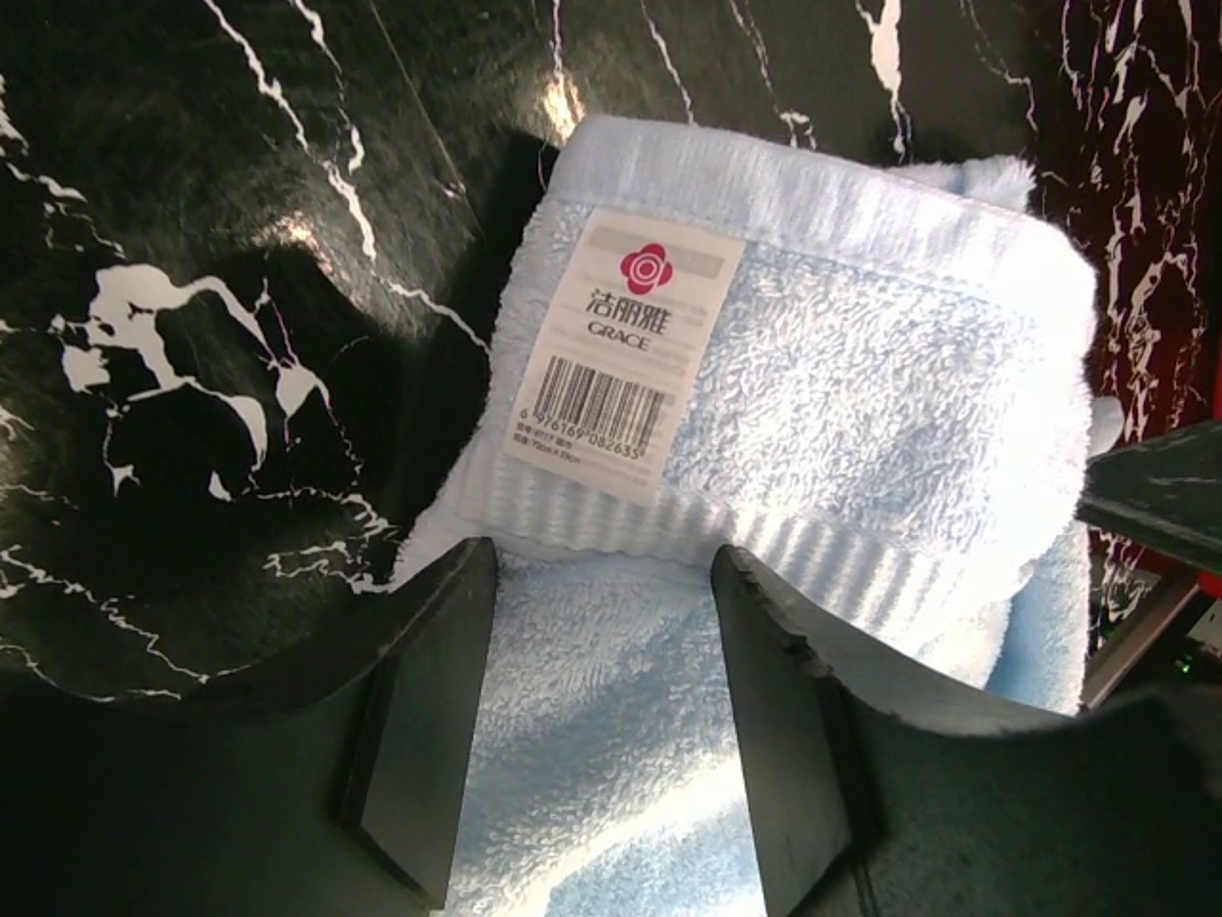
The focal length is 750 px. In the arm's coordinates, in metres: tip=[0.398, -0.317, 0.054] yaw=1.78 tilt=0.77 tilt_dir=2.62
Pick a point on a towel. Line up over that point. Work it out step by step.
Towel: pixel (884, 434)
Where the gripper would land: (604, 562)
Error right in the picture: about 0.040 m
Error up in the picture: about 0.028 m
Picture right, in the arm's axes = (cos(yaw), sin(yaw)) = (cos(1.78), sin(1.78)) = (-0.208, 0.978)
Picture up, in the arm's axes = (-sin(yaw), cos(yaw)) = (-0.978, -0.208)
Move = error right * picture right + error up * picture up = 0.040 * (-0.208, 0.978) + 0.028 * (-0.978, -0.208) = (-0.036, 0.033) m
New position = tip + move = (0.398, -0.317) + (-0.036, 0.033) = (0.362, -0.284) m
Length of the move = sqrt((-0.036)^2 + 0.033^2) = 0.049 m
Lined up already (within 0.02 m)? 0.049 >= 0.02, so no
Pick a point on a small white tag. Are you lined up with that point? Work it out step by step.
Small white tag: pixel (638, 300)
Where the gripper would land: (604, 562)
Error right in the picture: about 0.007 m
Error up in the picture: about 0.051 m
Picture right, in the arm's axes = (cos(yaw), sin(yaw)) = (cos(1.78), sin(1.78)) = (-0.208, 0.978)
Picture up, in the arm's axes = (-sin(yaw), cos(yaw)) = (-0.978, -0.208)
Move = error right * picture right + error up * picture up = 0.007 * (-0.208, 0.978) + 0.051 * (-0.978, -0.208) = (-0.051, -0.004) m
New position = tip + move = (0.398, -0.317) + (-0.051, -0.004) = (0.347, -0.321) m
Length of the move = sqrt((-0.051)^2 + (-0.004)^2) = 0.051 m
Lined up (within 0.02 m)? 0.051 >= 0.02, so no
